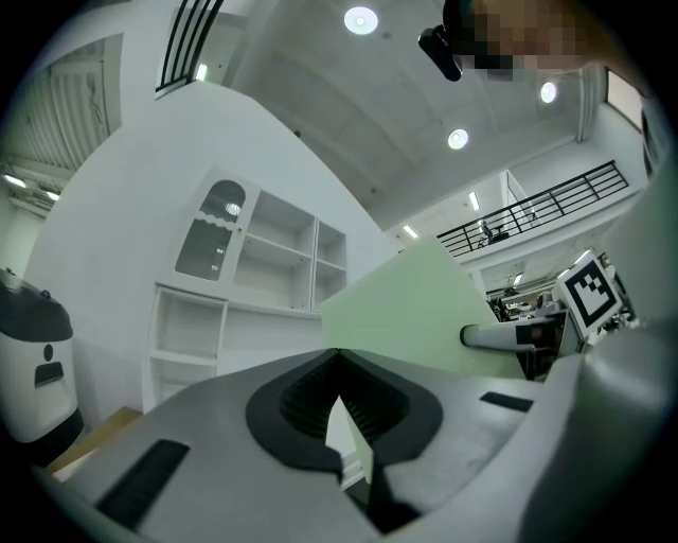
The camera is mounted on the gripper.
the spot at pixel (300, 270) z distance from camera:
3.3 ft
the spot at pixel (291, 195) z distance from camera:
4.3 ft
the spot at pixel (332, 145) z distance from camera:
13.1 ft
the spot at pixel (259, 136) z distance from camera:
4.0 ft
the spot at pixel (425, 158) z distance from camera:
14.1 ft
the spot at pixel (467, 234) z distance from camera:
14.4 ft
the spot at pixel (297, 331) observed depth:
3.2 ft
